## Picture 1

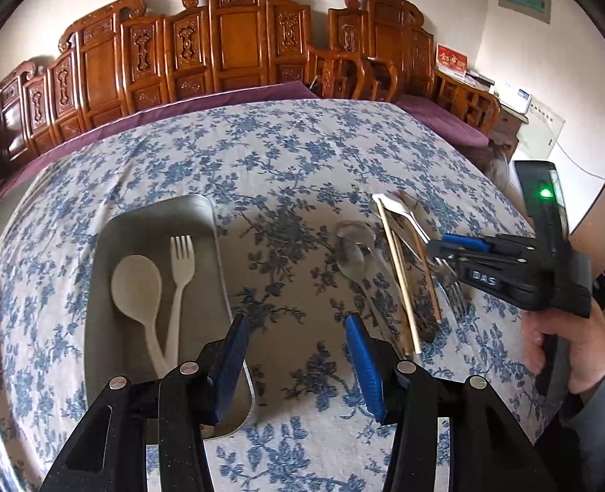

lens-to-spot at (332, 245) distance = 26.2 cm.
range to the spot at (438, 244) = 23.4 cm.
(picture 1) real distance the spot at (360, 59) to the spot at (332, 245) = 68.4 cm.
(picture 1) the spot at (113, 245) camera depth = 19.6 cm.
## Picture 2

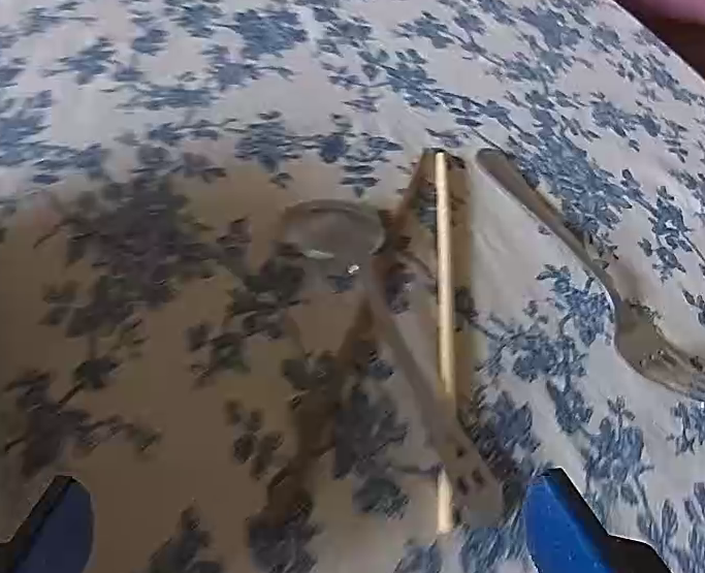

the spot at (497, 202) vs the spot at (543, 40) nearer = The spot at (497, 202).
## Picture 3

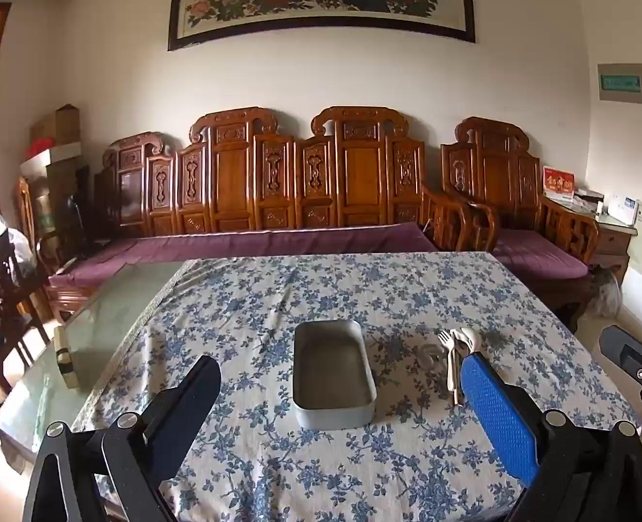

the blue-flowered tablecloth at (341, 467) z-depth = 32.8 cm.
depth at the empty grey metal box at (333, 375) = 49.0 cm.
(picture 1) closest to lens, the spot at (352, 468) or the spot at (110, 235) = The spot at (352, 468).
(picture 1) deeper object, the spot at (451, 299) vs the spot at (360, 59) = The spot at (360, 59).
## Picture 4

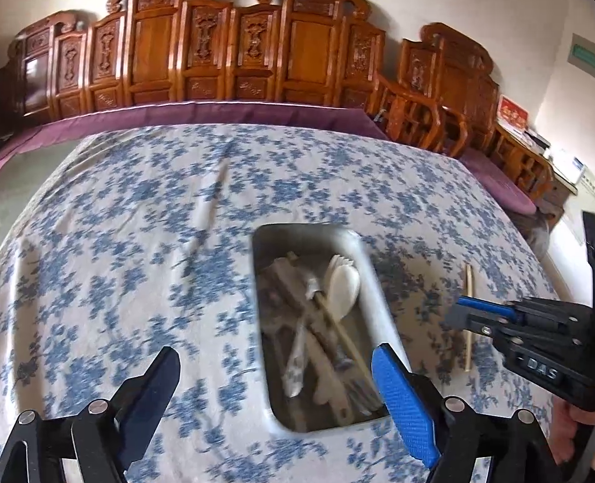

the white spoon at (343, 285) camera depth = 29.8 cm.
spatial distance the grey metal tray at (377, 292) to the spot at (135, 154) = 50.2 cm.
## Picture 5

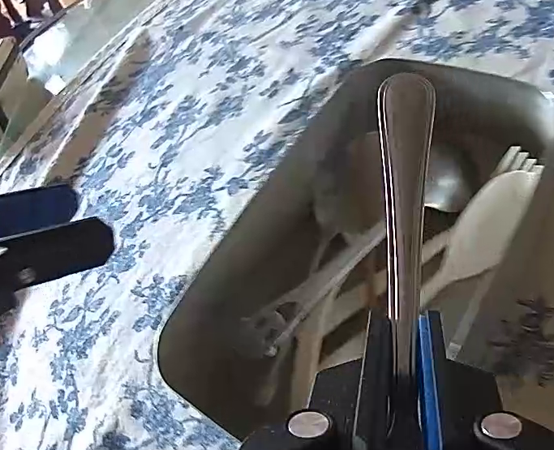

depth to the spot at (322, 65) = 37.2 cm.
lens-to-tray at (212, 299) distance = 23.3 cm.
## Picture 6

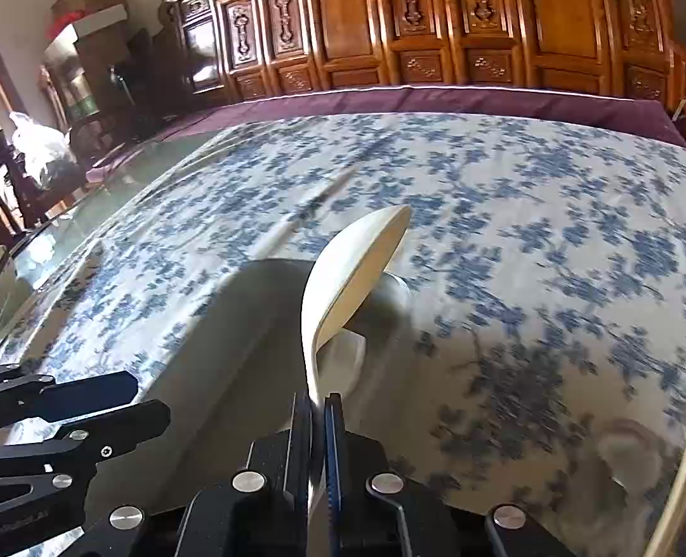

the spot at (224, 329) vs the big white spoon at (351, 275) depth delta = 10.9 cm.
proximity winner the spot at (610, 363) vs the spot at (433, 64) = The spot at (610, 363).
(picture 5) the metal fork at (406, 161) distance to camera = 14.3 cm.
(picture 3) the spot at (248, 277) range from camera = 83.5 cm.
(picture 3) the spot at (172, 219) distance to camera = 157.4 cm.
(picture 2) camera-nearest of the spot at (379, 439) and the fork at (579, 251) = The spot at (379, 439).
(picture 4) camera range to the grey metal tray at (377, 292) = 25.8 cm.
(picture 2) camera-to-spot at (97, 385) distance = 21.5 cm.
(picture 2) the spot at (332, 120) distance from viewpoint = 33.2 cm.
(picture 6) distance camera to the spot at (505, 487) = 16.5 cm.
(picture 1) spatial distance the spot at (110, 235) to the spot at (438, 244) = 33.1 cm.
